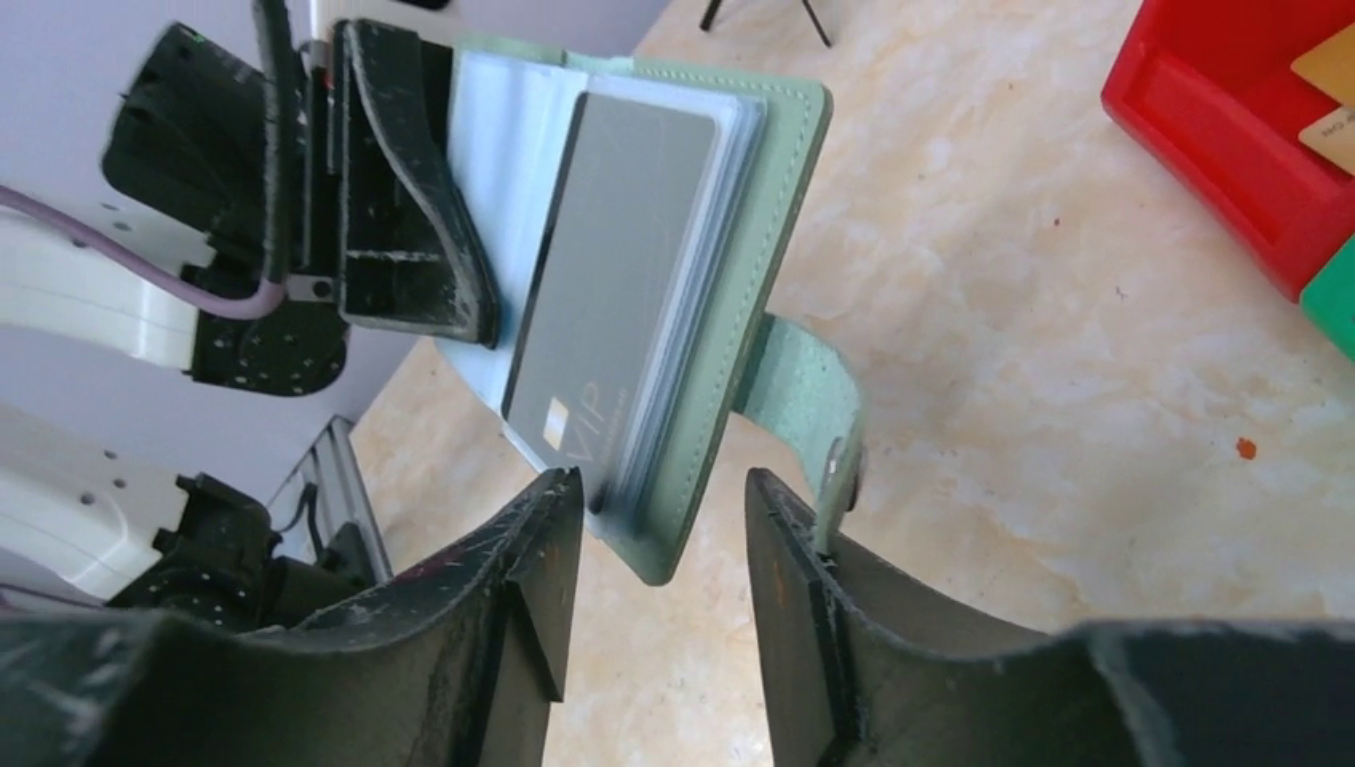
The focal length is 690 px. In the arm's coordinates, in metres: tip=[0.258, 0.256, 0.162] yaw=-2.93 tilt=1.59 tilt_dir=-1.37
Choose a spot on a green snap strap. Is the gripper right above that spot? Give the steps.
Green snap strap: pixel (798, 398)
Going straight down, the gripper lands at: (659, 483)
Offset right in the picture ≈ 0.039 m
Offset up in the picture ≈ -0.003 m
Picture right, in the arm's axes = (cos(yaw), sin(yaw)) = (cos(-2.93), sin(-2.93)) = (-0.978, -0.210)
Picture up, in the arm's axes = (-sin(yaw), cos(yaw)) = (0.210, -0.978)
Move = offset right · picture right + offset up · picture up = 0.039 · (-0.978, -0.210) + (-0.003) · (0.210, -0.978) = (-0.039, -0.005) m
Target = tip + move = (0.258, 0.256) + (-0.039, -0.005) = (0.219, 0.251) m
Distance to move = √((-0.039)² + (-0.005)²) = 0.039 m
Lined up (within 0.02 m)? 0.039 ≥ 0.02, so no
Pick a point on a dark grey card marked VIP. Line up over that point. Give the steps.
Dark grey card marked VIP: pixel (641, 144)
Going straight down, the gripper lands at: (659, 483)
Offset right in the picture ≈ 0.028 m (measured in the arm's xy plane; from this camera angle, the point appears left of the landing spot)
Offset up in the picture ≈ 0.049 m
Picture right, in the arm's axes = (cos(yaw), sin(yaw)) = (cos(-2.93), sin(-2.93)) = (-0.978, -0.210)
Picture up, in the arm's axes = (-sin(yaw), cos(yaw)) = (0.210, -0.978)
Move = offset right · picture right + offset up · picture up = 0.028 · (-0.978, -0.210) + 0.049 · (0.210, -0.978) = (-0.017, -0.054) m
Target = tip + move = (0.258, 0.256) + (-0.017, -0.054) = (0.241, 0.202) m
Distance to move = √((-0.017)² + (-0.054)²) = 0.057 m
Lined up before moving (within 0.02 m)? 0.057 ≥ 0.02, so no
